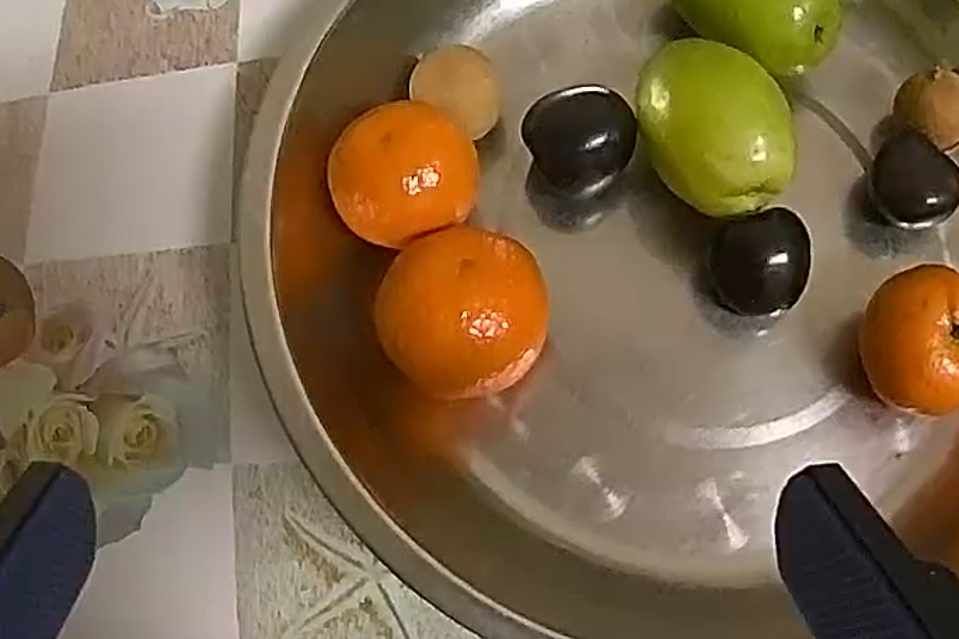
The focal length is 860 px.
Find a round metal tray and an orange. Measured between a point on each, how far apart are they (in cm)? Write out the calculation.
Round metal tray: pixel (585, 517), depth ≈ 19.7 cm
Orange: pixel (460, 315), depth ≈ 18.8 cm
Difference across the image ≈ 5.9 cm
Depth difference = 19.7 - 18.8 = 0.9 cm
Distance = √(difference across the image² + depth difference²) = √(5.9² + 0.9²) = 6.0 cm
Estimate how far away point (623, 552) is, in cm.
19.2
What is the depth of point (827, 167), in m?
0.23
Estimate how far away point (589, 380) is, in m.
0.21
